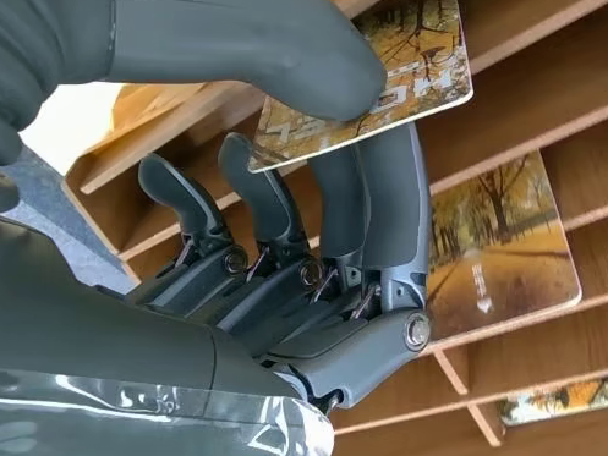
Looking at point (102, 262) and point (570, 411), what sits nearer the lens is point (570, 411).
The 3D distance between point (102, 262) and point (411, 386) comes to 1589 mm.
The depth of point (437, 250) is 151 mm.
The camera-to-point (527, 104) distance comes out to 134 mm.
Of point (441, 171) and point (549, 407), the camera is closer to point (441, 171).
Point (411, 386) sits 185 mm from the camera.
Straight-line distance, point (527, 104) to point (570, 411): 104 mm.
